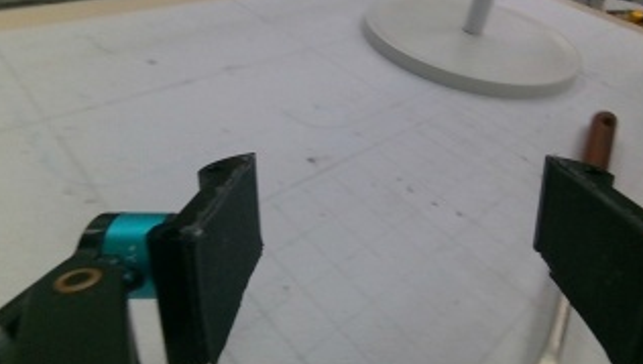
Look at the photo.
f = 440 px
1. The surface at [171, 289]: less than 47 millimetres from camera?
nope
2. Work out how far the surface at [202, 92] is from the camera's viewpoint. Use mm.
306 millimetres
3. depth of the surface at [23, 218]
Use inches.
8.4 inches
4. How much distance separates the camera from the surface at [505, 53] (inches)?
15.0 inches
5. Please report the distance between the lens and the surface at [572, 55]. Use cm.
39.6 centimetres
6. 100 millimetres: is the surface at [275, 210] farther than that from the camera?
yep
